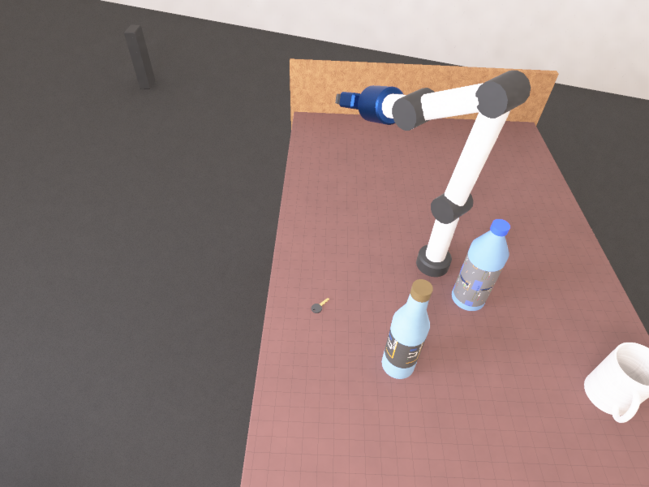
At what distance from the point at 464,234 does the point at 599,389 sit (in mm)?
423

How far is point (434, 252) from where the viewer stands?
92.0 cm

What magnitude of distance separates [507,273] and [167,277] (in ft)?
4.13

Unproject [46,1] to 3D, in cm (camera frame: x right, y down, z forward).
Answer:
(-225.6, -196.7, 359.0)

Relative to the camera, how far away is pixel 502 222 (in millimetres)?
770

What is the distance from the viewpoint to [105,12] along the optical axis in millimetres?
3470

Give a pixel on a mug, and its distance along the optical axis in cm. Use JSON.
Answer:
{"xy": [616, 385], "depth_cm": 71.6}

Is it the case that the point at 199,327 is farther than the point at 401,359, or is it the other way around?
the point at 199,327

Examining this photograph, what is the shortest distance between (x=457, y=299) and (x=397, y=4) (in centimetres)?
262.9

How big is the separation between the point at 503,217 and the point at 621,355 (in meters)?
0.42

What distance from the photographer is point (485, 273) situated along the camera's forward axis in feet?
2.66

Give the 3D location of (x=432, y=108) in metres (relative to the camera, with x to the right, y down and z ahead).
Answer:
(0.173, -0.216, 0.706)

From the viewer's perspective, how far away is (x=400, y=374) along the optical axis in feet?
2.56

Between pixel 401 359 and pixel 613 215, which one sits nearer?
pixel 401 359

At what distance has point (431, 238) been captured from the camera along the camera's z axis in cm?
90.7

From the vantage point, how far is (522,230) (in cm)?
106.1

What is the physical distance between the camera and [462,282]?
0.86 metres

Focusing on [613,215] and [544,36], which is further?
[544,36]
